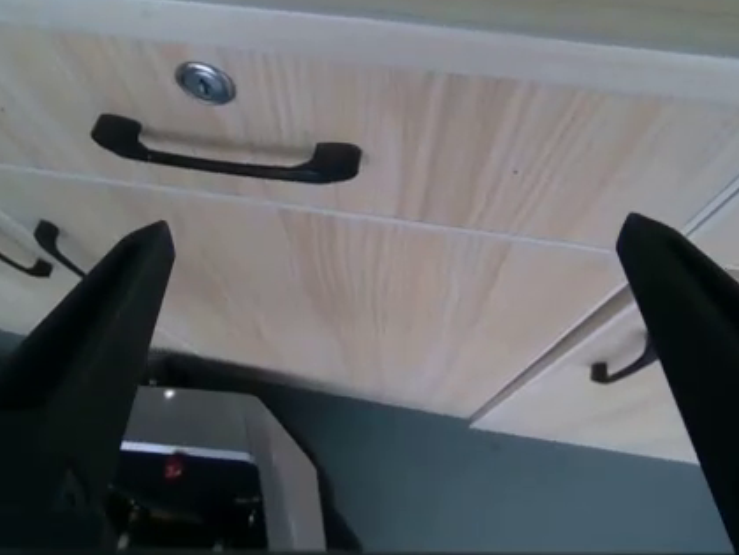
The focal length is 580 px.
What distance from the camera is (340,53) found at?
0.21m

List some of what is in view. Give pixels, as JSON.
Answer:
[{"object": "drawers", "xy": [377, 247]}]

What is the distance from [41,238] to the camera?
17.72 inches

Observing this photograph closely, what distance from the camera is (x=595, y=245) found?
346 mm

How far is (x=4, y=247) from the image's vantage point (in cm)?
54.1

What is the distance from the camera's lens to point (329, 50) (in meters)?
0.21

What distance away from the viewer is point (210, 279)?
51.5 centimetres

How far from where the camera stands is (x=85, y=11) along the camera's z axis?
208mm

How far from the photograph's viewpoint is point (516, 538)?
0.96 metres

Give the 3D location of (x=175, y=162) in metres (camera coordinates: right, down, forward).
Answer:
(-0.097, -0.057, 0.283)
